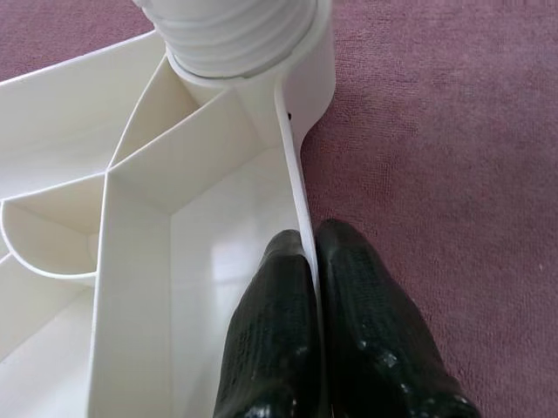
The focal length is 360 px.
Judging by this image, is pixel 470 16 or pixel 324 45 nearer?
pixel 324 45

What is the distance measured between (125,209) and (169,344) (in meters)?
0.053

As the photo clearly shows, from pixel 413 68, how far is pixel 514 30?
0.046 metres

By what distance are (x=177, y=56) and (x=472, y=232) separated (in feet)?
0.398

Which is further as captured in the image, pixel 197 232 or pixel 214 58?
pixel 197 232

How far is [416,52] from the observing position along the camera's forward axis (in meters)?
0.162

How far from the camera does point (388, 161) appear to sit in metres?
0.141

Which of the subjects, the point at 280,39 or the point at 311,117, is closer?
the point at 280,39

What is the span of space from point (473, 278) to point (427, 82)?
8.6 cm

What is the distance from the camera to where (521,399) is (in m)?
0.100

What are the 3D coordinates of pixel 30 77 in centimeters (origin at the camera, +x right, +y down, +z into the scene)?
(-13.0, -6.7, 18.3)

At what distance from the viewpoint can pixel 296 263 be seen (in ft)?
0.232

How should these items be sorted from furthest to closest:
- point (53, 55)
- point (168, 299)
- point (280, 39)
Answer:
point (53, 55) > point (168, 299) > point (280, 39)

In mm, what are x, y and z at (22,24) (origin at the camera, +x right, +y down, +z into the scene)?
(-187, -131, 256)

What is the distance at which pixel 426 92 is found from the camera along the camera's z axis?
0.152m

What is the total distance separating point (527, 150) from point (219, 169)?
4.73 inches

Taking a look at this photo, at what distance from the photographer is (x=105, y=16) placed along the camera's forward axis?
0.238 metres

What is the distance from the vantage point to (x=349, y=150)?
146 millimetres

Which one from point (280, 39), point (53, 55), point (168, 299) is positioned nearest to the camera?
point (280, 39)

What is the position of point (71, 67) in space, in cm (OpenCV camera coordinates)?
(-10.5, -6.9, 17.6)

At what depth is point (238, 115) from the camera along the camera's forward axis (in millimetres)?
139

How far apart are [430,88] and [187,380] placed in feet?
0.490

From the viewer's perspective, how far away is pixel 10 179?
204mm
